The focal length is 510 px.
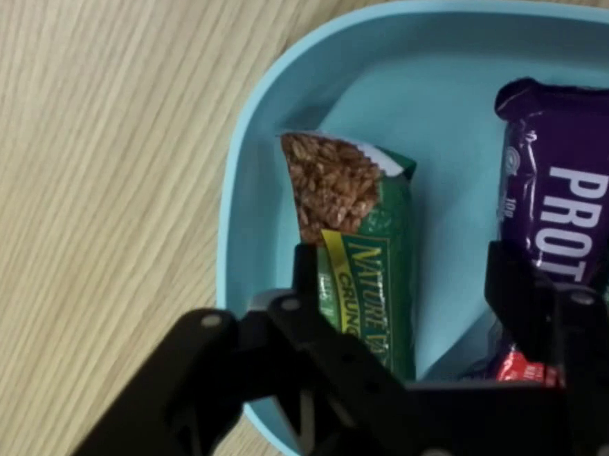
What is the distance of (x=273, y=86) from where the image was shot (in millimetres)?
182

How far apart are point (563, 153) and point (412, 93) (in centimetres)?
5.6

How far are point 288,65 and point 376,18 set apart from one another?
0.113ft

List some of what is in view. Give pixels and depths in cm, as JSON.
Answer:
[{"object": "purple protein bar", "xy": [578, 160], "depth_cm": 15.3}, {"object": "light blue tray", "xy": [453, 77], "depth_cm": 17.8}, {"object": "green granola bar", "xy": [374, 271], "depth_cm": 16.9}]

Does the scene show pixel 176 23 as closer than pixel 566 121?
No

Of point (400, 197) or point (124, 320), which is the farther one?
point (124, 320)

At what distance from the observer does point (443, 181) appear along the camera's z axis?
0.627ft

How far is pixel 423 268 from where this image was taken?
0.669ft

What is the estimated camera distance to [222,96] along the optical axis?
0.646 feet

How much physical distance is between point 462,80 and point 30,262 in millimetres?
207

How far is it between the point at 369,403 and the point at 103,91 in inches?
6.93

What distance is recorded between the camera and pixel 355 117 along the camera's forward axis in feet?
0.62

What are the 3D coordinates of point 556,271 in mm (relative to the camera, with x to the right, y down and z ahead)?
(81, 14, 162)

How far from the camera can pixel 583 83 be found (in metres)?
0.17

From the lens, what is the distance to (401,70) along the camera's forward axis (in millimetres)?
179

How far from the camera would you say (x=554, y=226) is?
6.24 inches

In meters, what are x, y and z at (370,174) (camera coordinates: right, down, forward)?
(0.021, -0.017, 0.160)

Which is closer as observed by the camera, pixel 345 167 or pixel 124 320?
pixel 345 167
